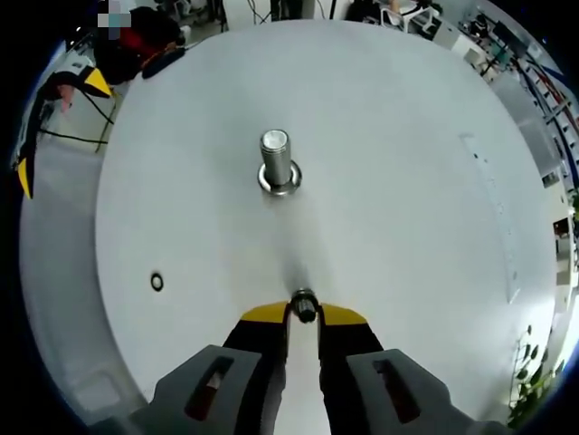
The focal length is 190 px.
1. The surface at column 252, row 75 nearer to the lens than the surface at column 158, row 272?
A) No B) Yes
A
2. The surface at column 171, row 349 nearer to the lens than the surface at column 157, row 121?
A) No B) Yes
B
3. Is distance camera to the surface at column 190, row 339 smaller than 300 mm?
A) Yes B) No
A
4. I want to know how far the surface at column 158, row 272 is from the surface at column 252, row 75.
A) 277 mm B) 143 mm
A
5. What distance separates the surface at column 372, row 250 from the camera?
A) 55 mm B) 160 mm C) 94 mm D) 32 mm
B
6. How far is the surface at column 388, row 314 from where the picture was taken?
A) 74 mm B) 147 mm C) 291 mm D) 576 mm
B
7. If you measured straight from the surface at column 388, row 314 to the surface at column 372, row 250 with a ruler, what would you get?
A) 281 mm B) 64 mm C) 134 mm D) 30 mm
B
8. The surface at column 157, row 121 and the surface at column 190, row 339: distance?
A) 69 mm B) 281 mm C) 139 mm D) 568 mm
B
